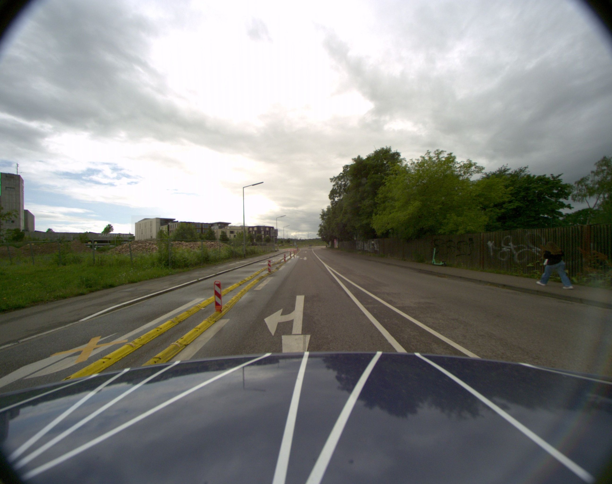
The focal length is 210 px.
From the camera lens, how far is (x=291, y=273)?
12.6m

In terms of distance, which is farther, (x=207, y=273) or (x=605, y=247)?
(x=207, y=273)

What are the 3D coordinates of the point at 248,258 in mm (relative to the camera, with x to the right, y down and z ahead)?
(-7122, 1687, 25951)

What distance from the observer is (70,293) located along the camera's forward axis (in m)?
6.98

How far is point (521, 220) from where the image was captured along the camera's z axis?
45654 mm

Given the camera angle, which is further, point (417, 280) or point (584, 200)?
point (584, 200)

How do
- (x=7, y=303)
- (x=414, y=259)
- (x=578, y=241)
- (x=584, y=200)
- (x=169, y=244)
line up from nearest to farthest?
1. (x=7, y=303)
2. (x=578, y=241)
3. (x=169, y=244)
4. (x=414, y=259)
5. (x=584, y=200)

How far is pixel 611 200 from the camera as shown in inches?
1789

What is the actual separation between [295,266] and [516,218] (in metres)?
54.6

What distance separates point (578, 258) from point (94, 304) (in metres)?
16.2

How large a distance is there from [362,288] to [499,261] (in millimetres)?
7763

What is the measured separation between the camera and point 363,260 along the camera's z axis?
862 inches

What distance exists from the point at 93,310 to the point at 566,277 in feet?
46.3

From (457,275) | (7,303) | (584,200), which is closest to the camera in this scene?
(7,303)

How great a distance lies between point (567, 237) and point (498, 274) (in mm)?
2891

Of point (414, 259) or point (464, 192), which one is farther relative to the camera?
point (414, 259)

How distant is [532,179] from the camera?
1756 inches

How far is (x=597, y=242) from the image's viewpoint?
718 centimetres

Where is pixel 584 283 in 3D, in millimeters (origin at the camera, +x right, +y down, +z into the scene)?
(9315, 1330, 7229)

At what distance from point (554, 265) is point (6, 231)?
2265 cm

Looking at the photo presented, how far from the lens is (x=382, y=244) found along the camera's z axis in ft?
78.4

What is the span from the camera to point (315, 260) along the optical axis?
887 inches

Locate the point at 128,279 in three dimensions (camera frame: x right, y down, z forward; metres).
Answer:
(-7.85, 1.53, 9.45)
